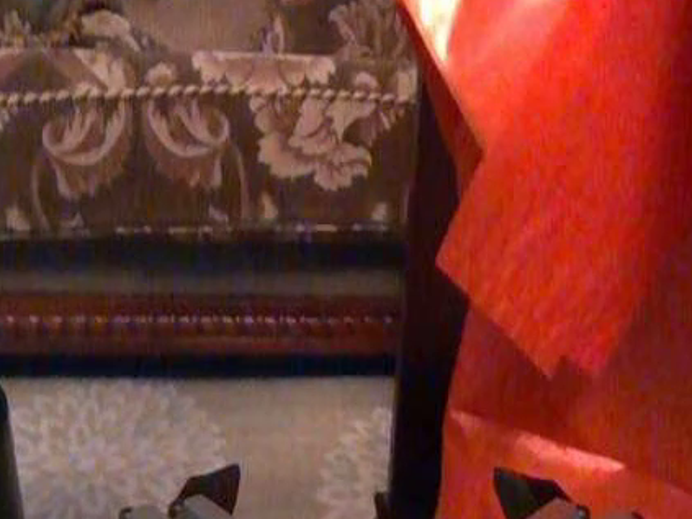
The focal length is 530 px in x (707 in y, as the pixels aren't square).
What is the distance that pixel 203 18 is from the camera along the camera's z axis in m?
1.58

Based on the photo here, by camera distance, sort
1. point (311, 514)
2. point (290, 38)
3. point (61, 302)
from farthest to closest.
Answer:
1. point (290, 38)
2. point (61, 302)
3. point (311, 514)

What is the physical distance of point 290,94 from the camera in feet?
2.82

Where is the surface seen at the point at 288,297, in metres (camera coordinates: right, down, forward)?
(-0.109, 0.054, 1.003)

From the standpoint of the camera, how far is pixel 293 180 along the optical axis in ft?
2.83

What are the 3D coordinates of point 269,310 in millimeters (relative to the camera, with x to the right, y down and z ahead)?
(-146, 73, 1001)

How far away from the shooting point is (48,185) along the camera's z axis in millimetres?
818

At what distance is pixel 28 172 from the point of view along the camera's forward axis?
2.671ft

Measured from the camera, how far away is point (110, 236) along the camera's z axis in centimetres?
85.6

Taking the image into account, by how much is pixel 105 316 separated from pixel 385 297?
51.8cm

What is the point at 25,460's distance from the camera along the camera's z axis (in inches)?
32.63

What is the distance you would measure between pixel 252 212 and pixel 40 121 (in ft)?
1.11

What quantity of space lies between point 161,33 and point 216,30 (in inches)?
6.19

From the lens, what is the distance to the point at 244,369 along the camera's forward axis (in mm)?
1085

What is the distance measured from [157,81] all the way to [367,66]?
34.5 centimetres

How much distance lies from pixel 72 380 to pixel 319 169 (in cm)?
58.9

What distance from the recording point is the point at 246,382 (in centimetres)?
104.9

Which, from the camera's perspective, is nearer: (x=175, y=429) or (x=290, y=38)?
(x=175, y=429)

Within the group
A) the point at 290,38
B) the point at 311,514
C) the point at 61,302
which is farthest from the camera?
the point at 290,38

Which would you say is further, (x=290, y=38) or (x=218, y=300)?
(x=290, y=38)

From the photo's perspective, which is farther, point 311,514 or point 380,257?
point 380,257

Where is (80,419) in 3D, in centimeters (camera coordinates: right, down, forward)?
(-47.2, 21.4, 92.1)

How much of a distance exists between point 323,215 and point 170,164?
247mm
